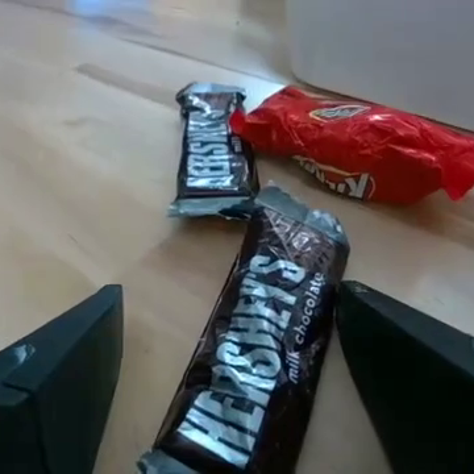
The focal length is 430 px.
If the photo is revealed on screen with a downward wipe, which of the dark wrapper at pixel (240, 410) or the red candy bar at pixel (383, 156) shows up first?
the red candy bar
Which way would a fan aimed from the dark wrapper at the red candy bar at pixel (383, 156) push the air, right or left as seen by the camera?
right
Suppose the dark wrapper and the dark brown candy bar at pixel (217, 170) were aligned directly in front of the lens, one behind the other. Which would hide the other, the dark wrapper or the dark brown candy bar at pixel (217, 170)?
the dark wrapper
Which way in the image would the red candy bar at pixel (383, 156) need to slide to cover the dark wrapper, right or left?
left
Which fits the blank to make this false, farther from or closer to: 'the red candy bar at pixel (383, 156) is ___ the camera than the dark wrapper'?
closer to
Cropping in from just one edge, from which edge, bottom or top, would the dark wrapper survive longer than the red candy bar at pixel (383, 156)?
top
